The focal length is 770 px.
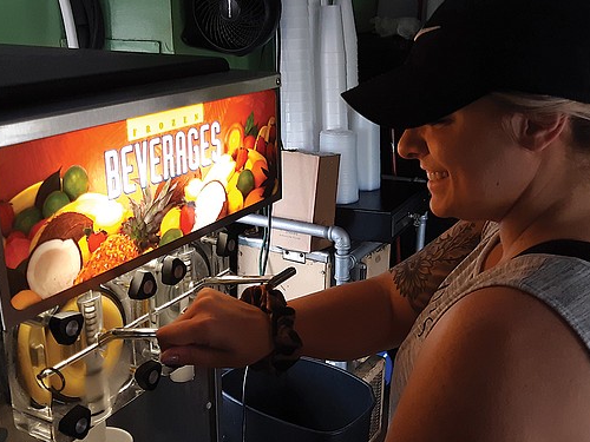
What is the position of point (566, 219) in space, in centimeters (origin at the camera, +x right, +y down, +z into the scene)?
(35, 0, 98)

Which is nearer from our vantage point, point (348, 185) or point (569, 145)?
point (569, 145)

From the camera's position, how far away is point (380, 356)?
284 cm

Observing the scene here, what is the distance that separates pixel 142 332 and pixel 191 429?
42 cm

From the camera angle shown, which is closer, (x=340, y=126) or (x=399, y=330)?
(x=399, y=330)

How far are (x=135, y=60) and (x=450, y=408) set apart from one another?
2.10 ft

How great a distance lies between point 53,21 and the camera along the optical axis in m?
2.22

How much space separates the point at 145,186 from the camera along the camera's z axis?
989 millimetres

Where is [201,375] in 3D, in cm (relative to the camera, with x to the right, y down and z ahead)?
(-17, 28, 139)

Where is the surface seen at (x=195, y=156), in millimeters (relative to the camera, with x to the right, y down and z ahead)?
(-137, -89, 1059)

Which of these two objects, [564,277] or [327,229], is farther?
[327,229]

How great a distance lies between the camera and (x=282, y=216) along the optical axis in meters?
2.52

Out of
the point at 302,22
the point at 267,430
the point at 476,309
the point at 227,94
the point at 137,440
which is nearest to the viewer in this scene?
the point at 476,309

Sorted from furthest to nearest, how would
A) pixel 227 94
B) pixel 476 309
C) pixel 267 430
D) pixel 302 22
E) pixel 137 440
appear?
1. pixel 302 22
2. pixel 267 430
3. pixel 137 440
4. pixel 227 94
5. pixel 476 309

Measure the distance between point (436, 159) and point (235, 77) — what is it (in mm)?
316

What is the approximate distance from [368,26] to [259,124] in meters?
2.80

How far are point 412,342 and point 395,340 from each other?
0.31 m

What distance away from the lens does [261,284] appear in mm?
1264

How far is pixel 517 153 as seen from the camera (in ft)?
3.09

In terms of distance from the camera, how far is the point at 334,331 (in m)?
1.37

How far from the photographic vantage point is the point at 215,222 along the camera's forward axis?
1.13 metres

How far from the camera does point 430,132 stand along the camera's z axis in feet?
3.17

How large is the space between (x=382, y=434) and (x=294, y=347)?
1584mm
